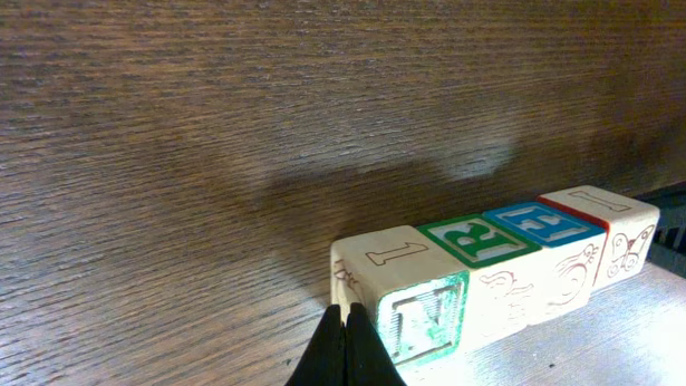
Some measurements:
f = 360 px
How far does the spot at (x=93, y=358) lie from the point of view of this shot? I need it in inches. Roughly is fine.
The camera is 4 in from the spot at (x=93, y=358).
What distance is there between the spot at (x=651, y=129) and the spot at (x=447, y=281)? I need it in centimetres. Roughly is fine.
That's roughly 15 cm.
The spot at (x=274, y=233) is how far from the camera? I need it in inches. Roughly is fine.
4 in from the camera.
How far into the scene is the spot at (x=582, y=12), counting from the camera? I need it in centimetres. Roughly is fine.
The spot at (x=582, y=12) sits about 13 cm away.
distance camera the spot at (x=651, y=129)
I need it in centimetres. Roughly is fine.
The camera is 17 cm from the spot at (x=651, y=129).
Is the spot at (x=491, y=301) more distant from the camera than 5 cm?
Yes
